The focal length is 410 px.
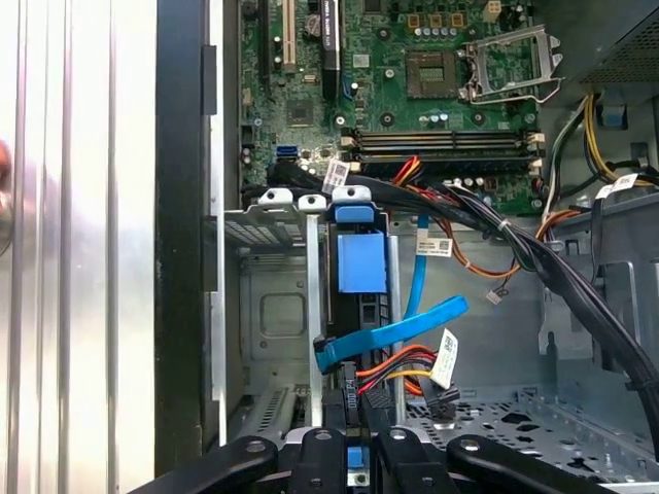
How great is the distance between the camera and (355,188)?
0.604 feet

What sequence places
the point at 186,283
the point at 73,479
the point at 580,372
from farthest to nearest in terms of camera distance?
the point at 73,479 > the point at 580,372 > the point at 186,283

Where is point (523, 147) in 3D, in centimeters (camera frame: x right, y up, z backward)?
(15.6, 8.2, -32.2)

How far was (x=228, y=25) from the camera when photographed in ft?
0.981

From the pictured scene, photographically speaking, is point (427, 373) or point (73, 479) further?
point (73, 479)

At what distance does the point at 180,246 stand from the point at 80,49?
0.301 metres

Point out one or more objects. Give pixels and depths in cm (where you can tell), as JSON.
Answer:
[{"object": "red lead", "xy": [365, 388], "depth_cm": 17.2}, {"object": "light-blue cable", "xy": [397, 332]}]

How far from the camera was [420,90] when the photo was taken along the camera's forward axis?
0.335 meters

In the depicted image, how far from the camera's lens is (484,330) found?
335mm

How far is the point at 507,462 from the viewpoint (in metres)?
0.100

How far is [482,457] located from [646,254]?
195 mm

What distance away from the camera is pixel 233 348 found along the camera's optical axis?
0.285 m

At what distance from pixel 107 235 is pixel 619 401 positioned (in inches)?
15.59

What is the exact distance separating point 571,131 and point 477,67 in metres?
0.092

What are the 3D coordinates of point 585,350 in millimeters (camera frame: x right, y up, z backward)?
(178, -68, -278)

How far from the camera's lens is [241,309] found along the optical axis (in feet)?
1.090

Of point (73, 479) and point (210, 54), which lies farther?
point (73, 479)

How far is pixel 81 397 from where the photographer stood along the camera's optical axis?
1.089 ft
